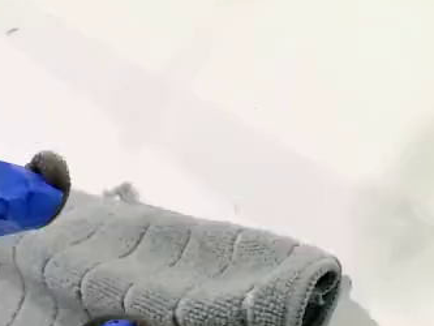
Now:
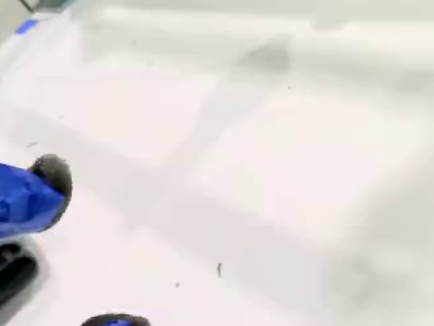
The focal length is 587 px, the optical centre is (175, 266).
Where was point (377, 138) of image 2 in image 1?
[428, 40]
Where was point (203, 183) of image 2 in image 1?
[213, 91]
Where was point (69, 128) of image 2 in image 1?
[52, 13]
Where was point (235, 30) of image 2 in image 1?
out of view
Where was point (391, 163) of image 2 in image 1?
out of view
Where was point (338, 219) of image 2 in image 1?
[377, 147]
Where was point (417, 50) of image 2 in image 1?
out of view
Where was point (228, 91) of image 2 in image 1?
out of view
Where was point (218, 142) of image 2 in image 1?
[229, 38]
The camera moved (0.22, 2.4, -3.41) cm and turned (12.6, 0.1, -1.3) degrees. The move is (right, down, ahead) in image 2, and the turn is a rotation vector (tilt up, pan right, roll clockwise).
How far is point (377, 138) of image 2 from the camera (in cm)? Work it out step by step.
In image 1: (428, 40)
Lens distortion: small
Without the rotation = (428, 40) rotated by (-12.6, -0.1, 1.3) degrees = (416, 184)
Parallax in y = 184 - 138 = 46 px
Pixels from centre = 184 - 266 = -82 px
Depth = (focal length * move down - pixels from centre * move ahead) / parallax = (587 * 2.4 - (-82) * (-3.41)) / 46 = (1408.8 - 279.62) / 46 = 1129.18 / 46 = 24.5 cm
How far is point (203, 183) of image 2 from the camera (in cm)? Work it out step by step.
In image 1: (213, 91)
Lens distortion: small
Without the rotation = (213, 91) rotated by (-12.6, -0.1, 1.3) degrees = (213, 226)
Parallax in y = 226 - 183 = 43 px
Pixels from centre = 226 - 266 = -40 px
Depth = (focal length * move down - pixels from centre * move ahead) / parallax = (587 * 2.4 - (-40) * (-3.41)) / 43 = (1408.8 - 136.4) / 43 = 1272.4 / 43 = 29.6 cm
